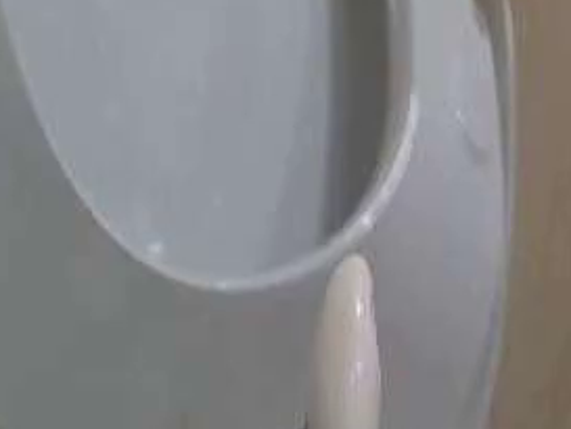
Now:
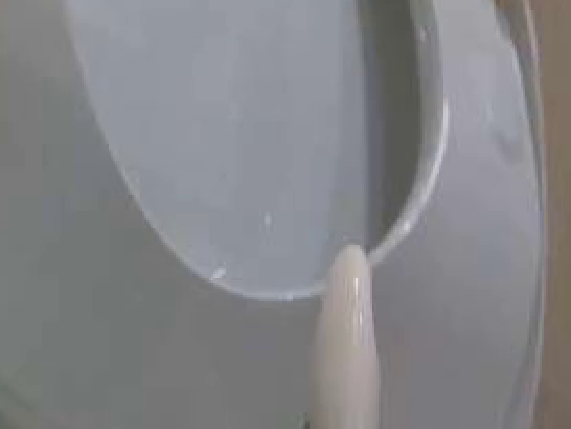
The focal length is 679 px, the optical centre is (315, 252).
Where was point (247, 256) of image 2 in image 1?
[190, 235]
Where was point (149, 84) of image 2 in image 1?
[91, 34]
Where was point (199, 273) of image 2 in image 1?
[130, 251]
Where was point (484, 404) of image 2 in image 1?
[433, 420]
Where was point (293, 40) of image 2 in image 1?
[257, 6]
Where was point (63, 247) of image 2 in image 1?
out of view
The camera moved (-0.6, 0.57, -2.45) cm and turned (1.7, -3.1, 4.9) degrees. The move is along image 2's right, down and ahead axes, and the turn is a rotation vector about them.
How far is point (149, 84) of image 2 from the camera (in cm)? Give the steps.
In image 1: (91, 34)
Lens distortion: small, but non-square pixels can throw off triangulation
Depth ≈ 30.8 cm
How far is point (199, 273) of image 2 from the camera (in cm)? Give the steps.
In image 1: (130, 251)
Lens distortion: small
Without the rotation = (130, 251) rotated by (-1.7, 3.1, -4.9) degrees = (170, 285)
Disparity in x = 170 - 199 = -29 px
Pixels from centre = 170 - 315 = -145 px
Depth = (focal length × move right - pixels from centre × move ahead) / disparity = (679 × (-0.6) - (-145) × (-2.45)) / (-29) = (-407.4 - 355.25) / (-29) = -762.65 / (-29) = 26.3 cm
